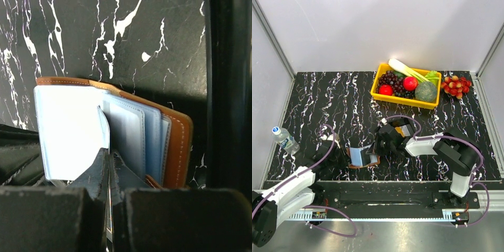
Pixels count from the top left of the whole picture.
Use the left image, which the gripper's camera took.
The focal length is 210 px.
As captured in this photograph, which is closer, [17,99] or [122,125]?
[122,125]

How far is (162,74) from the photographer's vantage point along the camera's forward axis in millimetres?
124

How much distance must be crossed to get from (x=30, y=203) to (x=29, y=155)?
7.09 inches

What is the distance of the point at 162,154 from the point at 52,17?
153mm

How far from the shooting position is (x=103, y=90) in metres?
0.16

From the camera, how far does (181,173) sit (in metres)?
0.12

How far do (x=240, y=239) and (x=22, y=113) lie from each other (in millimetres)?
330

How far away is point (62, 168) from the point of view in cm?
19.0

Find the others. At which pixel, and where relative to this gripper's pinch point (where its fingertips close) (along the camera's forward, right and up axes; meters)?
(126, 136), offset (-0.012, 0.012, 0.014)

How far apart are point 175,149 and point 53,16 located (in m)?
0.15

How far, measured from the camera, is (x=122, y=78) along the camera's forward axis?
146 millimetres

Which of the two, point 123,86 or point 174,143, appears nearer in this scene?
point 174,143

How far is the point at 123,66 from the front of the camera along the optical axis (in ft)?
0.47

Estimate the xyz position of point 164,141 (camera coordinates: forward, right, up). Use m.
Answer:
(0.118, 0.022, -0.009)

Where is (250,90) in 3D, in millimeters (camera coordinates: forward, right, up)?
(92, 54, 15)

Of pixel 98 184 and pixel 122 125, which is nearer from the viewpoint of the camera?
pixel 98 184

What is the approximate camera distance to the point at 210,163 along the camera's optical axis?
0.12 metres

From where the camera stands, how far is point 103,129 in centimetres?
15.9
